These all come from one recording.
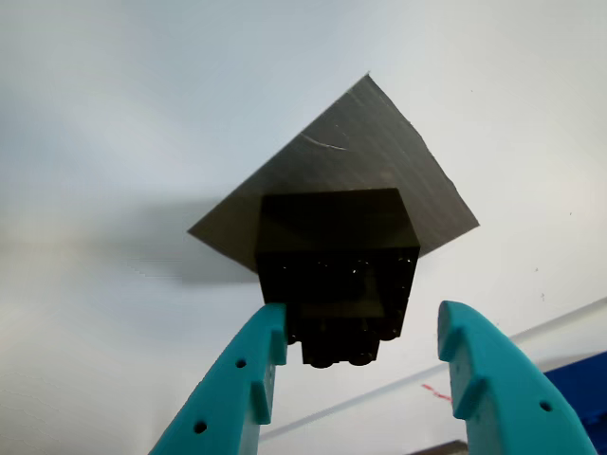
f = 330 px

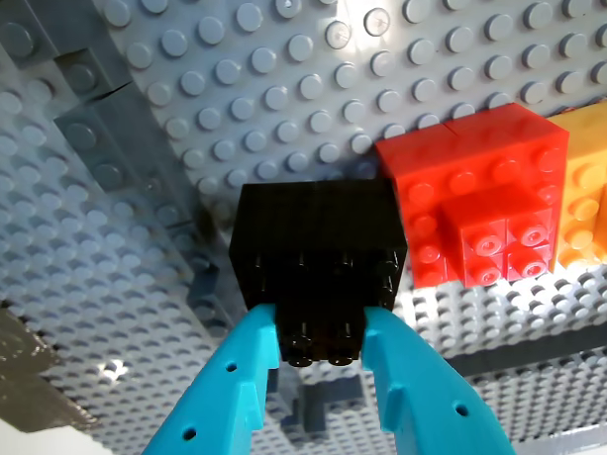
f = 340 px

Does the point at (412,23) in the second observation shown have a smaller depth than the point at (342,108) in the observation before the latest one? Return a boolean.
true
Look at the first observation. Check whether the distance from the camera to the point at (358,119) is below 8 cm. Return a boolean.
false
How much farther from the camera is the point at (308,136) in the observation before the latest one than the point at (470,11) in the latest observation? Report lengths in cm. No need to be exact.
5
